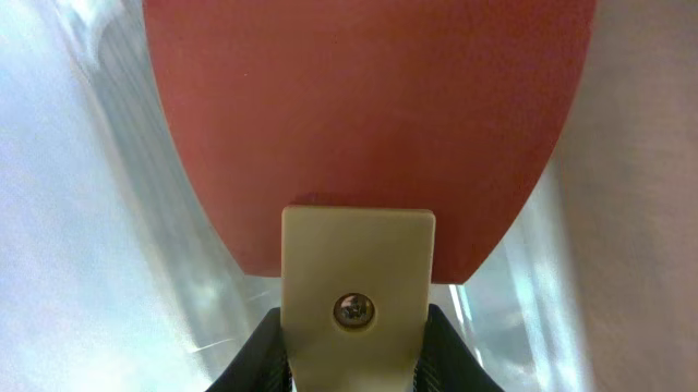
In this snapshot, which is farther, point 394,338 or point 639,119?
point 639,119

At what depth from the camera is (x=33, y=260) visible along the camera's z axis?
203 mm

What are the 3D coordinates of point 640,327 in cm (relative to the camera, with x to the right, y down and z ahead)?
(17.0, 7.6, 20.1)

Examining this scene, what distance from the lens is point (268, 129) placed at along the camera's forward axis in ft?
0.269

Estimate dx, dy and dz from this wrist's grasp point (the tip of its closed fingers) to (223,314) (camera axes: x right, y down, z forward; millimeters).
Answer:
(-71, 35, 110)

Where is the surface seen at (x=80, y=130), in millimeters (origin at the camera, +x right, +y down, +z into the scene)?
(-146, -35, 192)

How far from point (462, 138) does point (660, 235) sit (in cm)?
19.1

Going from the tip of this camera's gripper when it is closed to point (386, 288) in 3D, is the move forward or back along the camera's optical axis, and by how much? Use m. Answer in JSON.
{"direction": "back", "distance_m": 0.026}

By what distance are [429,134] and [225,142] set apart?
47 mm

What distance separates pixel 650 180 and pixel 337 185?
0.200 meters

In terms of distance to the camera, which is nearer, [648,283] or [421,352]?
[421,352]

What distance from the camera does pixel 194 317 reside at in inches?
8.09

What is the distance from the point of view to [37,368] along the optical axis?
0.696ft

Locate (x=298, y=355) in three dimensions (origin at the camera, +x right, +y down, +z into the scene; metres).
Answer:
(-0.010, 0.034, 0.073)

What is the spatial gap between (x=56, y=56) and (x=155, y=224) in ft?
0.339

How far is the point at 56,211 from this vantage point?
199 mm

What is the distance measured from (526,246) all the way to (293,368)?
0.164 m

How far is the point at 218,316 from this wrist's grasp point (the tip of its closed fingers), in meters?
0.137

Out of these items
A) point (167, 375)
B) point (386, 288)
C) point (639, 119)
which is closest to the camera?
point (386, 288)

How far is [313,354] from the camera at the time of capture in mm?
72

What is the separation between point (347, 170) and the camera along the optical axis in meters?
0.081

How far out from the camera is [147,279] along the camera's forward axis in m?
0.203

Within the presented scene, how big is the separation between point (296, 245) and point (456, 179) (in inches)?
1.52

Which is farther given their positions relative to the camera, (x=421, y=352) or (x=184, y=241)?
(x=184, y=241)

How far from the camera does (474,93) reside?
7.6 centimetres

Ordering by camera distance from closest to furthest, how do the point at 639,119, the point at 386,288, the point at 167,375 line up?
the point at 386,288, the point at 639,119, the point at 167,375

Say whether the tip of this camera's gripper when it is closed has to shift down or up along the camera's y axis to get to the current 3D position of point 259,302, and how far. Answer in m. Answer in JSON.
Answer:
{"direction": "down", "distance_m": 0.027}
